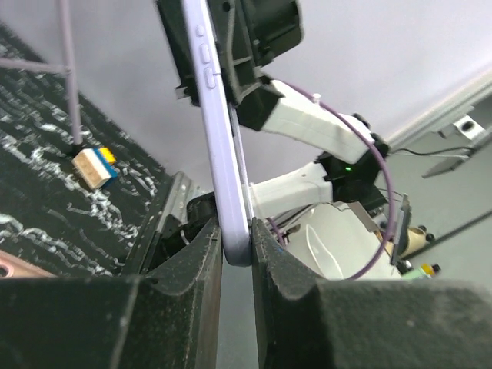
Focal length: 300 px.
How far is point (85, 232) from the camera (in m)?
0.460
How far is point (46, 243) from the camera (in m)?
0.399
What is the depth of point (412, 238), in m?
2.564
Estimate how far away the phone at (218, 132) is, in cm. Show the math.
Physical size ≈ 1.1 cm
Edges: (206, 134), (231, 130)
Apparent size = √((231 − 206)² + (134 − 130)²) = 25 px
Distance = focal length × physical size / apparent size = 300 × 1.1 / 25 = 13.2 cm
